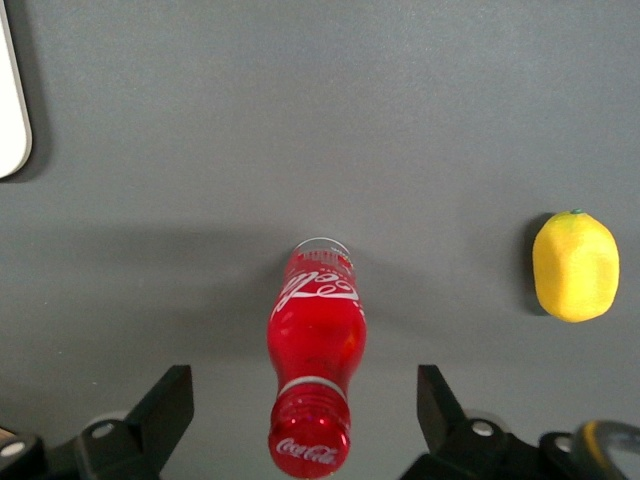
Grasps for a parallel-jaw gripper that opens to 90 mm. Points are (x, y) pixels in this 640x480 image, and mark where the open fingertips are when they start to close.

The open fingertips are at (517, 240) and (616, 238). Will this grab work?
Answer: Yes

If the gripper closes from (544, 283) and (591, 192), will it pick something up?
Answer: No

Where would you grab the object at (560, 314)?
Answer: [[518, 264], [602, 218]]

